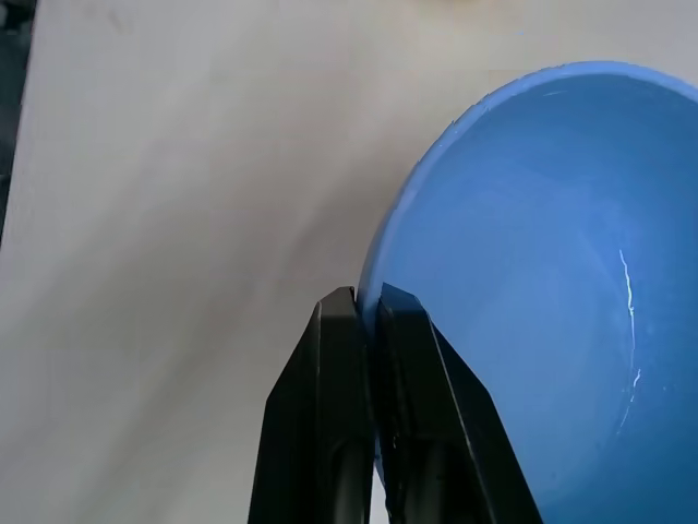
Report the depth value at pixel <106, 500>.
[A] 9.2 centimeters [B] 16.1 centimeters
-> B
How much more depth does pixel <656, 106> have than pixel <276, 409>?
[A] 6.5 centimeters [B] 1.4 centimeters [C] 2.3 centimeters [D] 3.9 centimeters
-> D
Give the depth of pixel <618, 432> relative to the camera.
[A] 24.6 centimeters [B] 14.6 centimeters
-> B
